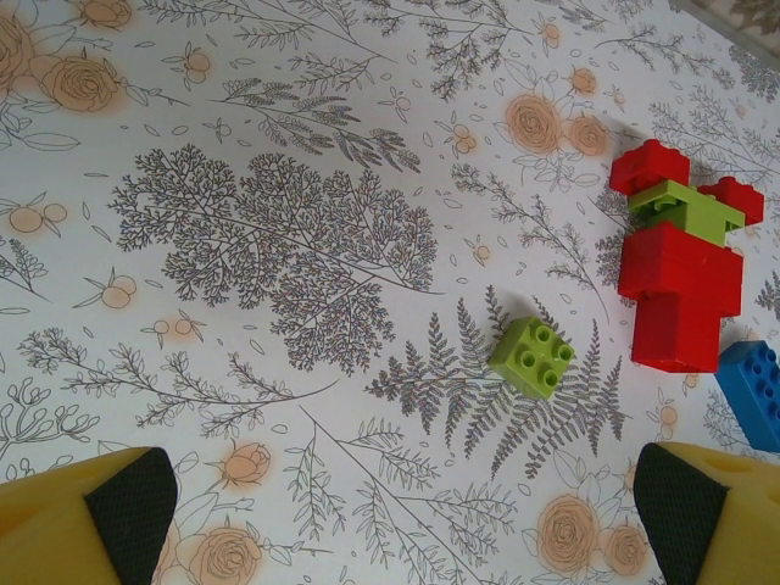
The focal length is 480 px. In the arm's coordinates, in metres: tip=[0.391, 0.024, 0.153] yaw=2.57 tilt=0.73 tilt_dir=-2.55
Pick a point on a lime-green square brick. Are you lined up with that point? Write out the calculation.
Lime-green square brick: pixel (531, 356)
Spot straight below the gripper: (302, 425)
Offset right in the image ≈ 0.112 m
Offset up in the image ≈ 0.031 m
Image right, in the arm's axes = (cos(yaw), sin(yaw)) = (cos(2.57), sin(2.57)) = (-0.841, 0.541)
Image up, in the arm's axes = (-sin(yaw), cos(yaw)) = (-0.541, -0.841)
Move = offset right × image right + offset up × image up = 0.112 × (-0.841, 0.541) + 0.031 × (-0.541, -0.841) = (-0.111, 0.035) m
New position = tip + move = (0.391, 0.024) + (-0.111, 0.035) = (0.280, 0.059) m
Length of the move = √((-0.111)² + 0.035²) = 0.116 m
Lined up (within 0.02 m)? 0.116 ≥ 0.02, so no
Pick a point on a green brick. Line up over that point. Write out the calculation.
Green brick: pixel (691, 210)
Spot straight below the gripper: (302, 425)
Offset right in the image ≈ 0.221 m
Offset up in the image ≈ 0.118 m
Image right, in the arm's axes = (cos(yaw), sin(yaw)) = (cos(2.57), sin(2.57)) = (-0.841, 0.541)
Image up, in the arm's axes = (-sin(yaw), cos(yaw)) = (-0.541, -0.841)
Move = offset right × image right + offset up × image up = 0.221 × (-0.841, 0.541) + 0.118 × (-0.541, -0.841) = (-0.250, 0.020) m
New position = tip + move = (0.391, 0.024) + (-0.250, 0.020) = (0.141, 0.044) m
Length of the move = √((-0.250)² + 0.020²) = 0.251 m
Lined up before moving (within 0.02 m)? 0.251 ≥ 0.02, so no
